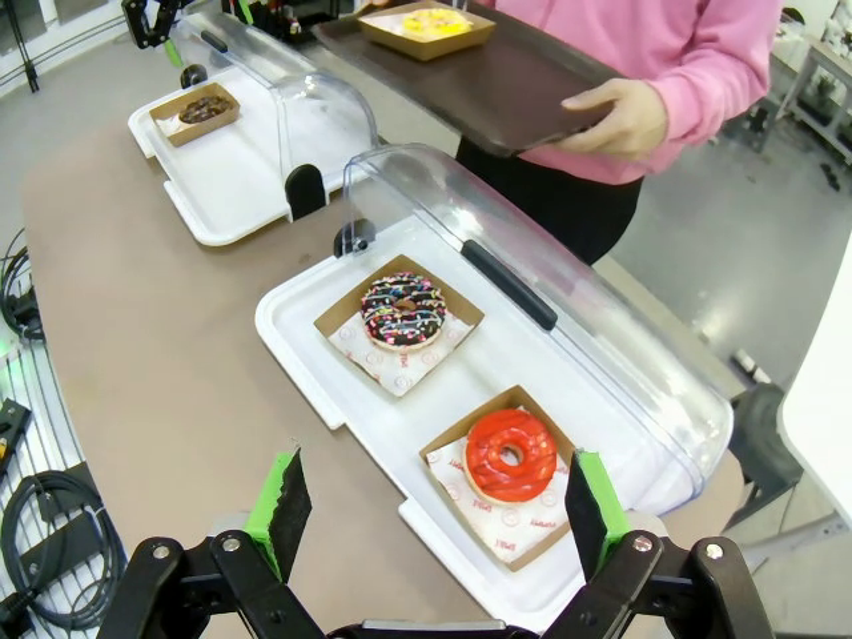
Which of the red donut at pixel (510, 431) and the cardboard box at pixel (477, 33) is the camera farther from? cardboard box
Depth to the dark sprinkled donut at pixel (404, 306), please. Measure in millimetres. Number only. 522
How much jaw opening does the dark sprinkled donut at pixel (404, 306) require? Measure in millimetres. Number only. 88
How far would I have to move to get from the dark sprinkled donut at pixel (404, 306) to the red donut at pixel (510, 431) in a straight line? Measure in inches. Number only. 7
